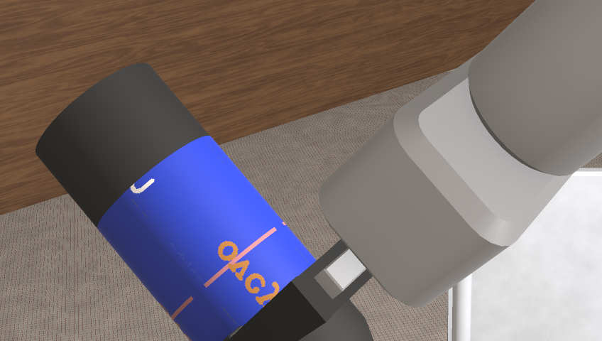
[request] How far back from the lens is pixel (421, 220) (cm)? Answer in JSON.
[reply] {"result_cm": 25.9}
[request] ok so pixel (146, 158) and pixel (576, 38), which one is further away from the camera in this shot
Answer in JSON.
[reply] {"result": "pixel (146, 158)"}
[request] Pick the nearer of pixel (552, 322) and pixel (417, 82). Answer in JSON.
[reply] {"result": "pixel (552, 322)"}
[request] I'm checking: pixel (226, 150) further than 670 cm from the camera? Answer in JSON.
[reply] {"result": false}
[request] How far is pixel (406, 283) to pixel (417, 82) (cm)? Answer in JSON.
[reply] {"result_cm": 414.4}
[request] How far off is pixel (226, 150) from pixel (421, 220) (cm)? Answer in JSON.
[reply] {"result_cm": 346.0}
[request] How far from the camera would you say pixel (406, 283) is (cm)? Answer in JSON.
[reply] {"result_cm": 27.0}
